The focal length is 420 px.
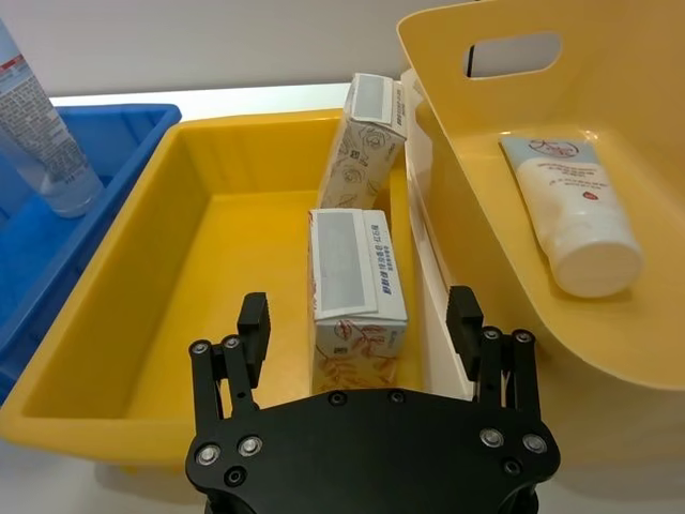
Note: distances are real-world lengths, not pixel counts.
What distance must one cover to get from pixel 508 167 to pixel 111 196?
0.291 meters

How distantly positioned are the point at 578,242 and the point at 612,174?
0.125m

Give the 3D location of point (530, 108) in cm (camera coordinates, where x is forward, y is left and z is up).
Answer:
(35.0, -15.6, 12.3)

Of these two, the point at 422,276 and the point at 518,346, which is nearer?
the point at 518,346

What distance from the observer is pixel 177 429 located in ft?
0.525

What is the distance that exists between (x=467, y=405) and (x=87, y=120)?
1.192ft

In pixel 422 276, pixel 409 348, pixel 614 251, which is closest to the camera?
pixel 409 348

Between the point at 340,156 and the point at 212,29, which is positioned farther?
the point at 212,29

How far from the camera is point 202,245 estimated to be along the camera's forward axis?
12.35 inches

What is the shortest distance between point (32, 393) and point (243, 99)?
0.365 meters

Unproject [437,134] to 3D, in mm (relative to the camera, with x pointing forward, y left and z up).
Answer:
(208, -46, 60)

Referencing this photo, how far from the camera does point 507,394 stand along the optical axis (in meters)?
0.139

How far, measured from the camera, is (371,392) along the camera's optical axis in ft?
0.389

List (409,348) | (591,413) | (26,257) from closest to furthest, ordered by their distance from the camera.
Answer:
(591,413), (409,348), (26,257)

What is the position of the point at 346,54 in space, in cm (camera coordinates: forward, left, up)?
(43.9, -0.2, 21.1)

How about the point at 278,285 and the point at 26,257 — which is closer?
the point at 278,285

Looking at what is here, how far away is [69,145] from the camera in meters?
0.313

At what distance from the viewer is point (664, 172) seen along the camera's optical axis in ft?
0.939

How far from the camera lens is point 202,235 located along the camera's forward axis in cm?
32.2

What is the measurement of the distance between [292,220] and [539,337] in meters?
0.213

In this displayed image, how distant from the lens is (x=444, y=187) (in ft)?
0.705

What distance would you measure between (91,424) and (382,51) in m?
0.409

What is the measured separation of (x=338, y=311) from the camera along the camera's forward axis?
14.5cm
